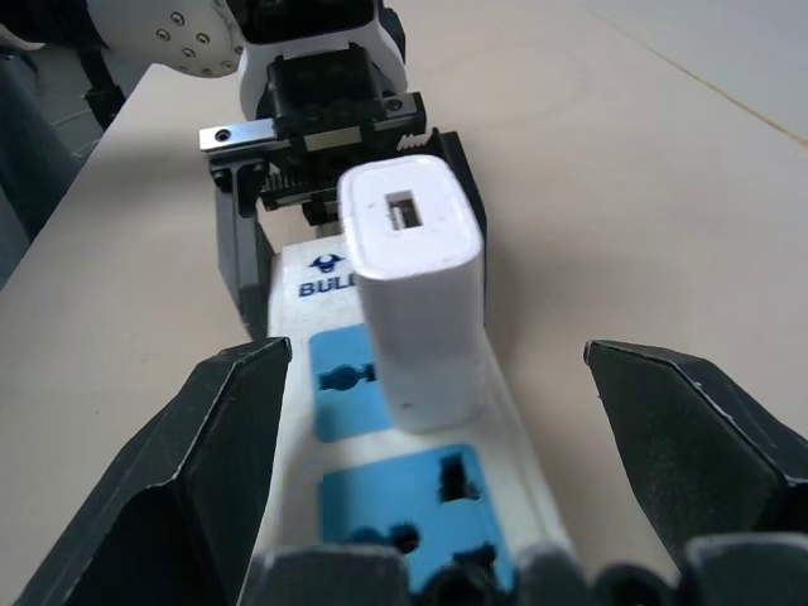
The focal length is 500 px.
(1) Whats the length of the charger near (413, 283)
(in mm)
Solution: 61
(2) For a two-finger grasp, how wide is the charger near (413, 283)? (in mm)
Solution: 23
